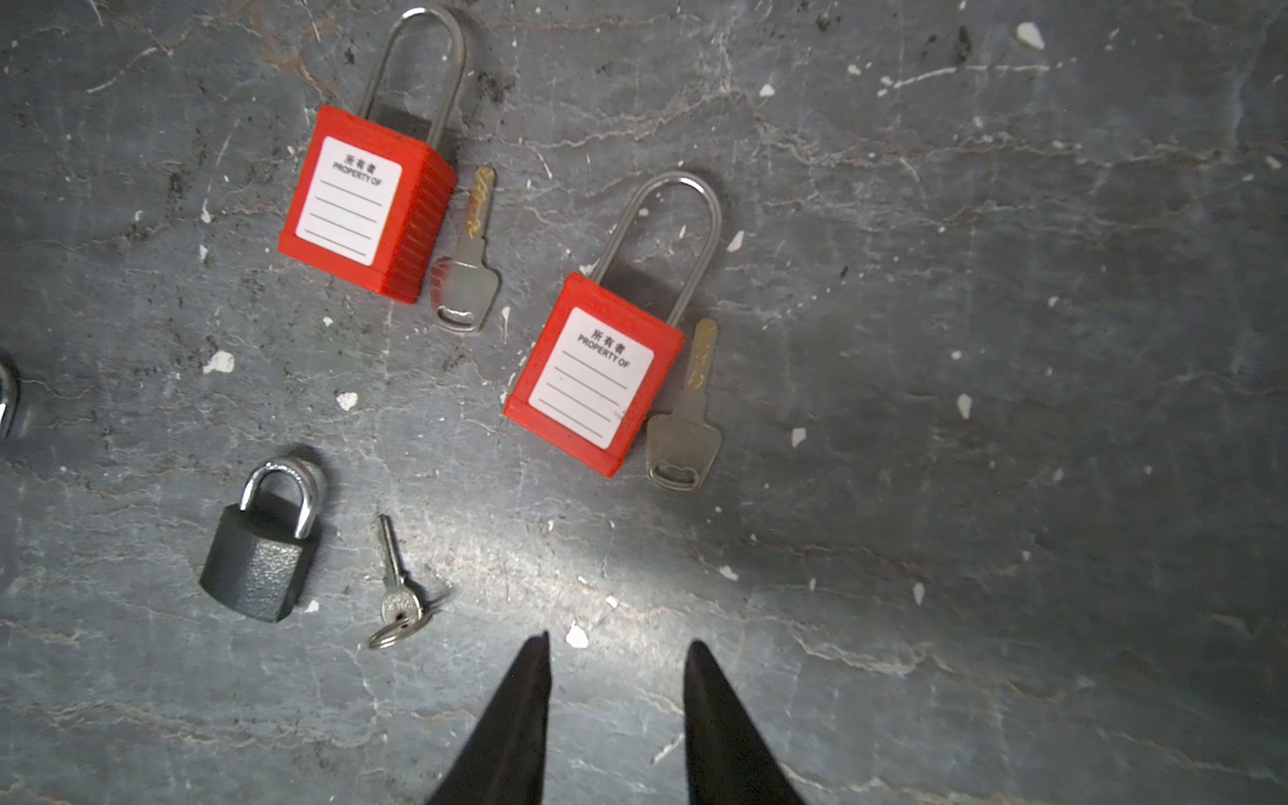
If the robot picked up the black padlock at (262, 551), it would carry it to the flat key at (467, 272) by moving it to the right in the frame.
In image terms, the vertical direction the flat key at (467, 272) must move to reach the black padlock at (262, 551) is down.
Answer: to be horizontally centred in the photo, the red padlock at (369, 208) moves right.
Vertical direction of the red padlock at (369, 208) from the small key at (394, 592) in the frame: up
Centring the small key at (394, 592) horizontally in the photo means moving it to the right.
